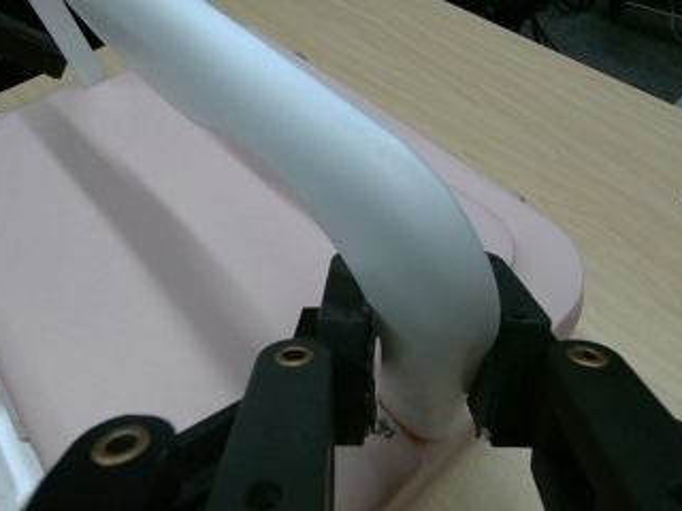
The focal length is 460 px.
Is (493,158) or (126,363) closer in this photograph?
(126,363)

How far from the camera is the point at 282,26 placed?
500mm

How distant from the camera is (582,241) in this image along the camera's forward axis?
1.020ft

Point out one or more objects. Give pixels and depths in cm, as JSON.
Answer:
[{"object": "white handle", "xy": [348, 182], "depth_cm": 6.8}, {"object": "pink lid", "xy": [135, 288], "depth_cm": 16.0}]

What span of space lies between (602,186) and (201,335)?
318mm

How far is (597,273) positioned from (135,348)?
279 millimetres

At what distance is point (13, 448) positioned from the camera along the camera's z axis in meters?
0.274

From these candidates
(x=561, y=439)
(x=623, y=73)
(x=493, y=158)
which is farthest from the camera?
(x=623, y=73)

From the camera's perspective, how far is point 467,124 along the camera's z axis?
38.8cm

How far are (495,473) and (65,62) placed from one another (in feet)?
1.173

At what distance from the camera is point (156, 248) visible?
17.1 cm

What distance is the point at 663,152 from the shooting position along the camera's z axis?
0.350 meters

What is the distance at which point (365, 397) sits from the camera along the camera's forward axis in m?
0.078

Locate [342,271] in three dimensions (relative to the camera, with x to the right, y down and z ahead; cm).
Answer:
(0.0, 0.3, 9.1)

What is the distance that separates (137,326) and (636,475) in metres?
0.136

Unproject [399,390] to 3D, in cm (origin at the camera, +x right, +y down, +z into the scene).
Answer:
(1.1, 2.6, 8.9)

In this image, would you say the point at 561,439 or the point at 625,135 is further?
the point at 625,135

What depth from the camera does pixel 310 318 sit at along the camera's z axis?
8.5cm
